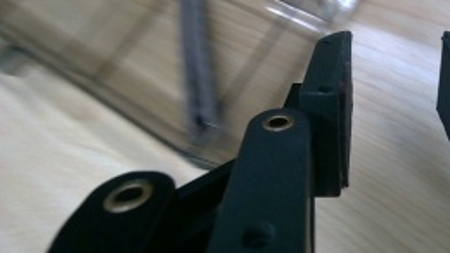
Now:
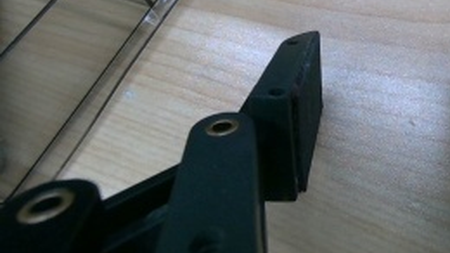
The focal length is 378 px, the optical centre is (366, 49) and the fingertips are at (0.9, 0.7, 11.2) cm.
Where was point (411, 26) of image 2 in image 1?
out of view
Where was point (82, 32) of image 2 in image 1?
[274, 37]
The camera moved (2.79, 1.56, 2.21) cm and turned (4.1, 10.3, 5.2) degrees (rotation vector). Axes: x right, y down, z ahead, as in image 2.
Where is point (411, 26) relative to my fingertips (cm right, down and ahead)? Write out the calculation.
Match in image 1: out of view, so can't triangulate
Depth by eye ≈ 12.3 cm
Right of the camera = (x - centre x) · depth / focal length = (411 - 366) · 12.3 / 378 = 1.5 cm
Down from the camera = (y - centre y) · depth / focal length = (26 - 49) · 12.3 / 378 = -0.7 cm
Offset = (right, down, depth) - fingertips = (1.5, -0.7, 12.3) - (0.9, 0.7, 11.2) = (0.6, -1.4, 1.1) cm
Between the fingers? maybe
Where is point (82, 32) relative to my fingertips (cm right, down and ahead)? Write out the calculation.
Match in image 1: (274, 37)
Lens distortion: small
With the camera's turn undone = (274, 37) rotated by (-4.1, -10.3, -5.2) degrees = (198, 76)
Disparity in x = 198 - 82 = 116 px
Pixels from centre = 198 - 366 = -168 px
Depth = (focal length · move right - pixels from centre · move ahead) / disparity = (378 · 2.79 - (-168) · 2.21) / 116 = (1054.62 - (-371.28)) / 116 = 1425.9 / 116 = 12.3 cm
Right of the camera = (x - centre x) · depth / focal length = (82 - 366) · 12.3 / 378 = -9.2 cm
Down from the camera = (y - centre y) · depth / focal length = (32 - 49) · 12.3 / 378 = -0.6 cm
Offset = (right, down, depth) - fingertips = (-9.2, -0.6, 12.3) - (0.9, 0.7, 11.2) = (-10.1, -1.3, 1.1) cm
Between the fingers? no
